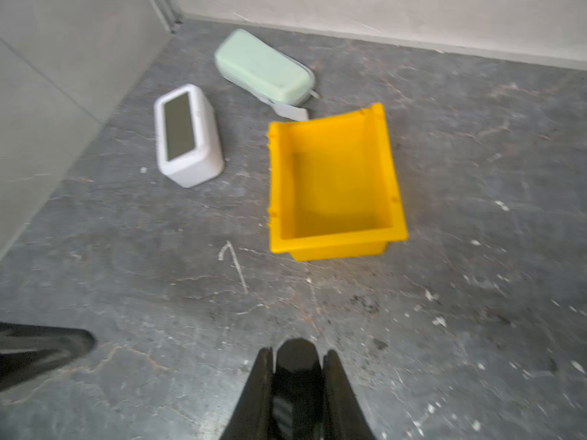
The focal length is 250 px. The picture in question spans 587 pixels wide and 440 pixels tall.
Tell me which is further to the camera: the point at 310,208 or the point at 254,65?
the point at 254,65

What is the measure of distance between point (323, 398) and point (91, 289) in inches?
15.79

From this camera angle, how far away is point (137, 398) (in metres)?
0.283

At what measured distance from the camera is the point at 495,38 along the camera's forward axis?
34.0cm

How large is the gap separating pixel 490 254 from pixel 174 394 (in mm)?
369

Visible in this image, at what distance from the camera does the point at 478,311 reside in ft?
0.786

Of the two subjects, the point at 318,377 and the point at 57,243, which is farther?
the point at 57,243

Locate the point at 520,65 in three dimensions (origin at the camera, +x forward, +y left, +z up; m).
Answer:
(0.322, -0.308, 0.196)

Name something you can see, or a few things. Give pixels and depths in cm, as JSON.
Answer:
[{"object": "screwdriver", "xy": [298, 362], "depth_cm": 8.1}, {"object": "bin", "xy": [329, 246], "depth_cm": 22.1}]

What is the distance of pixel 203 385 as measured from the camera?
272 mm

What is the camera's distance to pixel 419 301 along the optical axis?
0.254 m

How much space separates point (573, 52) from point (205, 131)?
50.2 centimetres

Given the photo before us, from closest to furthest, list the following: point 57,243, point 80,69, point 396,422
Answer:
point 396,422
point 57,243
point 80,69

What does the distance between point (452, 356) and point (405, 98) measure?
305 mm

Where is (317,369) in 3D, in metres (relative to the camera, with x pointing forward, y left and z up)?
(0.079, -0.008, -0.045)

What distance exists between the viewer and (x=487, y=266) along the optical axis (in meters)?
0.251

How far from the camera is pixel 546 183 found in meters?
0.266

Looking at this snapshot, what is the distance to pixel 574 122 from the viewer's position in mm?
282
